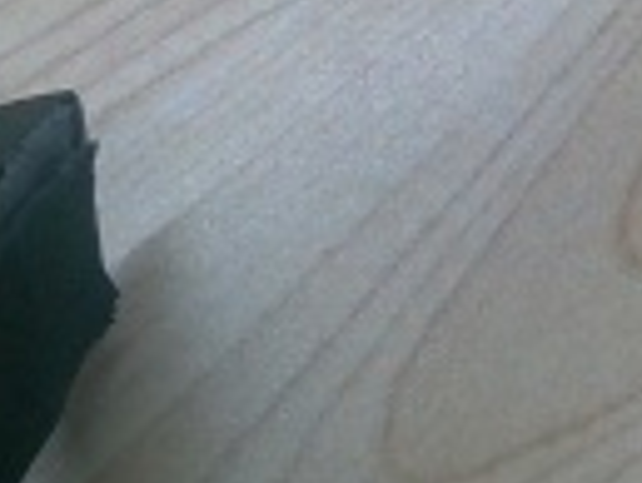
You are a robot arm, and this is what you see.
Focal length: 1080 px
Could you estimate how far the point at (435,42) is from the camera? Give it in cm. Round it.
11 centimetres
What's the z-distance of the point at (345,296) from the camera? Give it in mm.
104 millimetres
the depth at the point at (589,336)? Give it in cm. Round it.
10 centimetres
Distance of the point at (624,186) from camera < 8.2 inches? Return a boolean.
true
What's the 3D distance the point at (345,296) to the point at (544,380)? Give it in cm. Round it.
2 centimetres
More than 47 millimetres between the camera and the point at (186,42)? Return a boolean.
true
